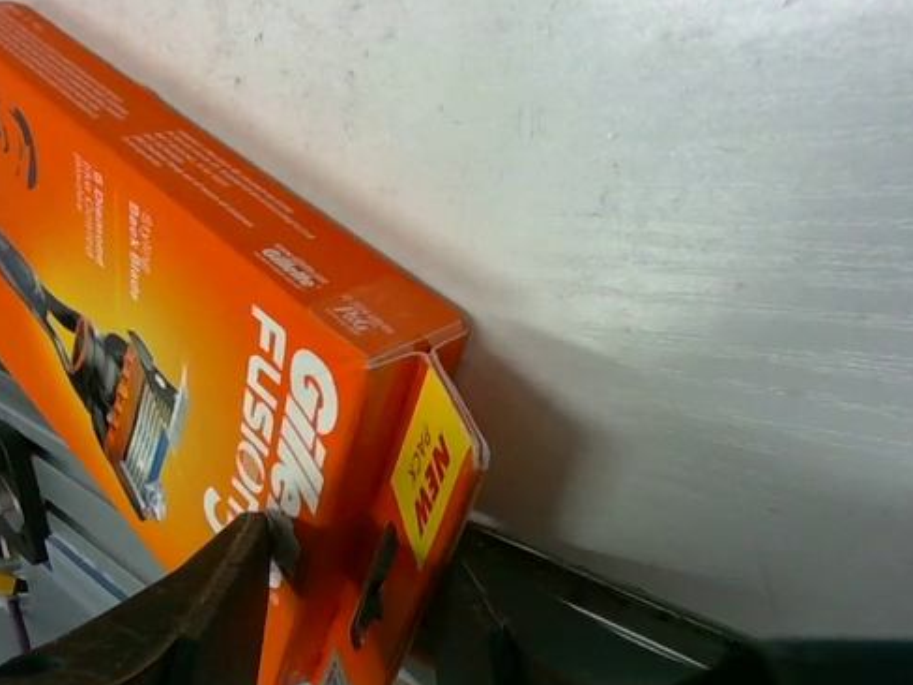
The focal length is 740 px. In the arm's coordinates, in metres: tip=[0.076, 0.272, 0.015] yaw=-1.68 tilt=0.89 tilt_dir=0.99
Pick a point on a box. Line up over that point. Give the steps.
Box: pixel (217, 347)
Going straight down, the gripper lands at: (376, 498)
Gap right in the picture ≈ -0.017 m
Gap up in the picture ≈ 0.036 m
Picture right, in the arm's axes = (cos(yaw), sin(yaw)) = (cos(-1.68), sin(-1.68)) = (-0.109, -0.994)
Picture up, in the arm's axes = (-sin(yaw), cos(yaw)) = (0.994, -0.109)
Move = gap right × picture right + gap up × picture up = -0.017 × (-0.109, -0.994) + 0.036 × (0.994, -0.109) = (0.038, 0.013) m
New position = tip + move = (0.076, 0.272) + (0.038, 0.013) = (0.114, 0.285) m
Length of the move = √(0.038² + 0.013²) = 0.040 m
Lined up already (within 0.02 m)? 0.040 ≥ 0.02, so no
